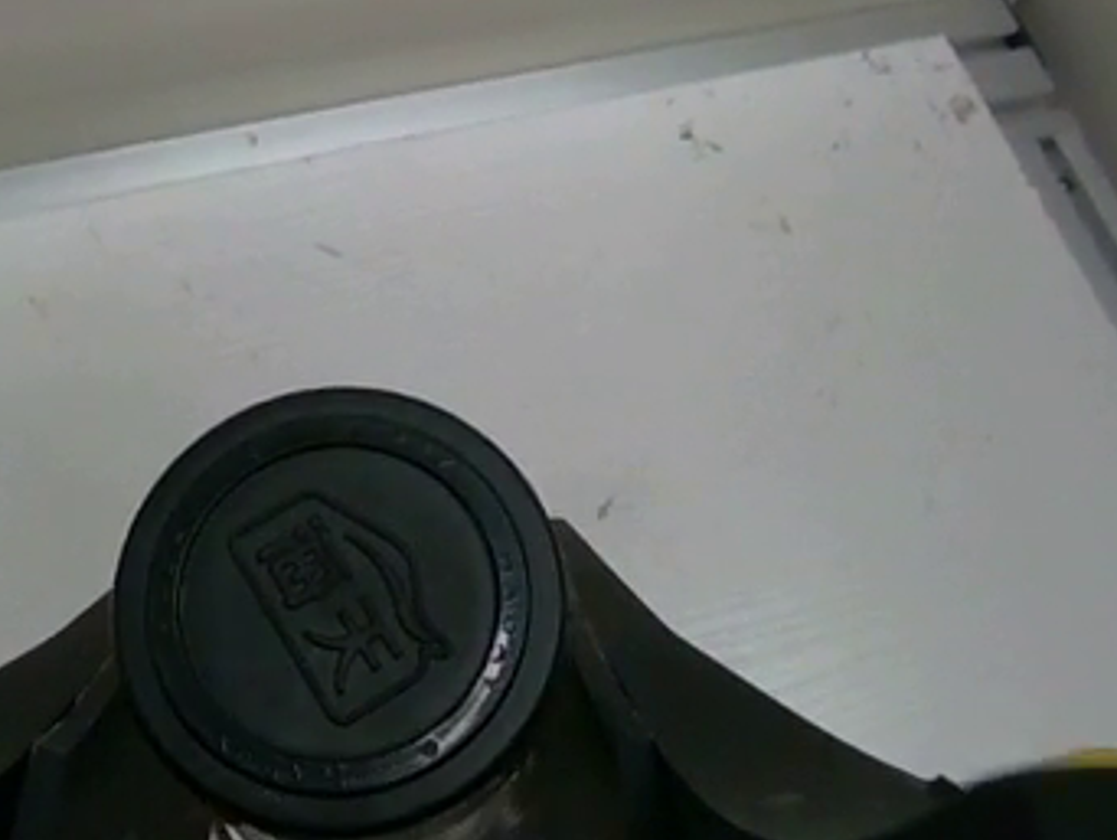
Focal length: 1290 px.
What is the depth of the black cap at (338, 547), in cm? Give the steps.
True size ≈ 3.3 cm
Edge pixels: (338, 390), (338, 838)
Size in pixels = 838 - 390 = 448 px
Distance from the camera = focal length * true size / size in pixels = 1290 * 3.3 / 448 = 9.5 cm
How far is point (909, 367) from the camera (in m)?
0.405
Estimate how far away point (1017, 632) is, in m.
0.369
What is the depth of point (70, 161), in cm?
41.7
